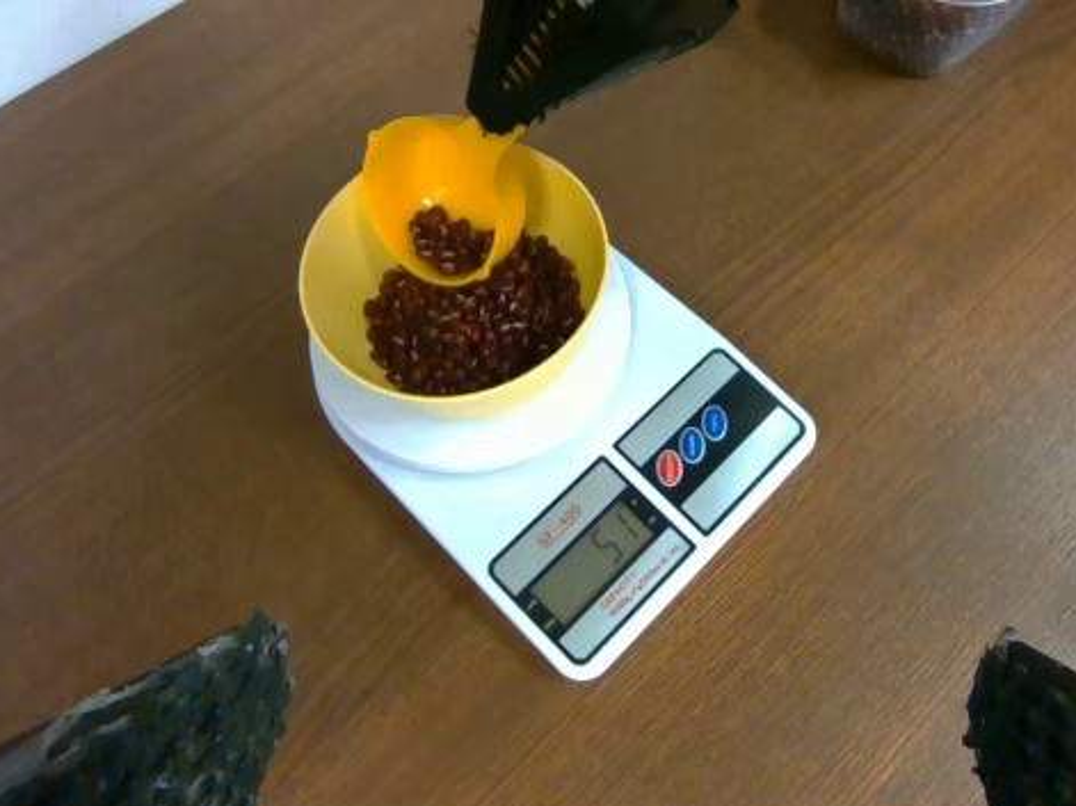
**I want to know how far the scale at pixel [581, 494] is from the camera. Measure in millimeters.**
about 313 millimeters

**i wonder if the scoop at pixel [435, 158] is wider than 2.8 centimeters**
yes

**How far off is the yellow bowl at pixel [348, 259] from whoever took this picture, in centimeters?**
about 31 centimeters

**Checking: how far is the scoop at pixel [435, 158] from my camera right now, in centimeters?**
about 29 centimeters

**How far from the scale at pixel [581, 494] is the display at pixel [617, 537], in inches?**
about 1 inch

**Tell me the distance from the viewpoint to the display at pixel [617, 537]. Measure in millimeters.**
about 309 millimeters

